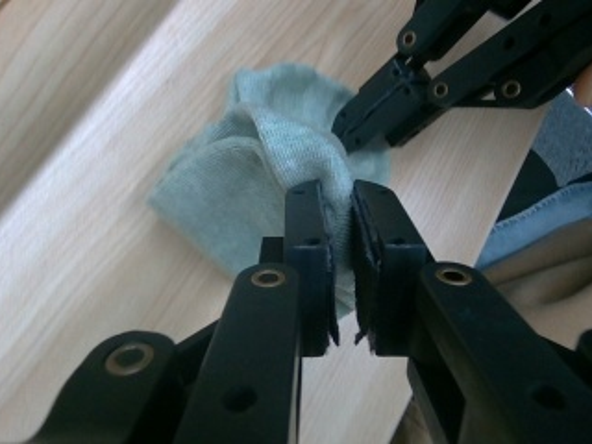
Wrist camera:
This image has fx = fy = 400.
Work out how far the grey-green cloth at (241, 180) is from the camera's viewpoint.
Answer: 123 mm.
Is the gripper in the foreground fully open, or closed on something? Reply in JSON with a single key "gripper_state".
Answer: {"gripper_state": "closed on something"}
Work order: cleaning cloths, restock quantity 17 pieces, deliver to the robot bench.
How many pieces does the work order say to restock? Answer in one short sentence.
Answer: The work order says to restock 17 pieces.
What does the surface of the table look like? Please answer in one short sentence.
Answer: It is pale with a streaky wood grain.
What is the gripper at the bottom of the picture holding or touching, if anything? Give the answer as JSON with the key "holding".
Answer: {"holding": "a grey-green cloth"}
